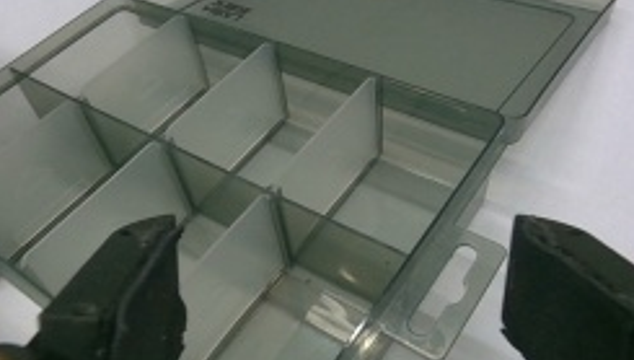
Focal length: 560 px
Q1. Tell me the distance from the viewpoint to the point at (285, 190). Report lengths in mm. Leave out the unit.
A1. 186

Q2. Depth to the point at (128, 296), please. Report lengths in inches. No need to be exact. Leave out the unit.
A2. 3

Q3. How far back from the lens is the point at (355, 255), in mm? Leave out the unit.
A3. 168

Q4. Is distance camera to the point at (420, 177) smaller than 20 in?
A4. yes

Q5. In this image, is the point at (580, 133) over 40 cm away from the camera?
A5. no

